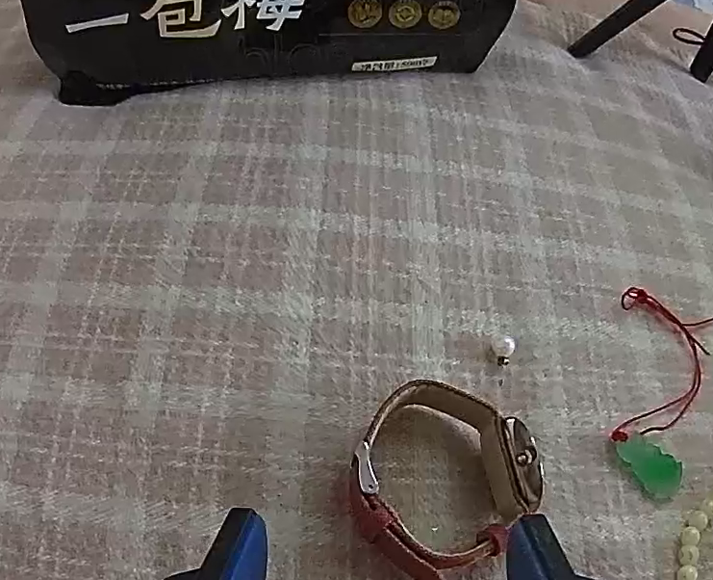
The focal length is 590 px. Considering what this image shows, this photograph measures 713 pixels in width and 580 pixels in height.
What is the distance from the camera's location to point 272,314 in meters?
0.210

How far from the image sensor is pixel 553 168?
27.8 centimetres

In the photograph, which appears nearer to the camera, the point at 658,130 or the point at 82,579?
the point at 82,579

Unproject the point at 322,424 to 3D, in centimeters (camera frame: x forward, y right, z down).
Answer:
(18.9, -1.1, 4.3)

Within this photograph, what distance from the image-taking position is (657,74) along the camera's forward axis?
36.4 cm

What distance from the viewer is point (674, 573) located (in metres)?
0.171

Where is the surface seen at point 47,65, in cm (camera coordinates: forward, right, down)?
(25.0, -15.1, -11.6)

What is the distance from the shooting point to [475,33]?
287 mm

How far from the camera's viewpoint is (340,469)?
0.181 meters

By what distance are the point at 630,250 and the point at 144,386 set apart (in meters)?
0.213

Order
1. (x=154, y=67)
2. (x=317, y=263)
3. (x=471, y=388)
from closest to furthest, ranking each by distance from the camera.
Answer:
(x=471, y=388) → (x=317, y=263) → (x=154, y=67)

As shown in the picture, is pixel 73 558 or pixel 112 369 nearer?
pixel 73 558

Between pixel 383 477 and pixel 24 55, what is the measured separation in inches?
12.02

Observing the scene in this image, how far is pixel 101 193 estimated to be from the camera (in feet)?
0.767

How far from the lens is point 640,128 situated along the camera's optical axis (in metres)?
0.315

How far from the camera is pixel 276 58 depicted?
0.278 m

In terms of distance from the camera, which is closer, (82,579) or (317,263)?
(82,579)

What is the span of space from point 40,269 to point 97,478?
0.293ft

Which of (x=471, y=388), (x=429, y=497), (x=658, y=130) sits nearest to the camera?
(x=429, y=497)

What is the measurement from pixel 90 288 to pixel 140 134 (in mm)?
87

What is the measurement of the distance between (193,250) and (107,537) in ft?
0.362

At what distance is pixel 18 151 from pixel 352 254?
168mm

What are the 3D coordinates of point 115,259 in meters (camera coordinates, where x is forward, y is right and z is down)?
(0.216, -0.092, -0.014)
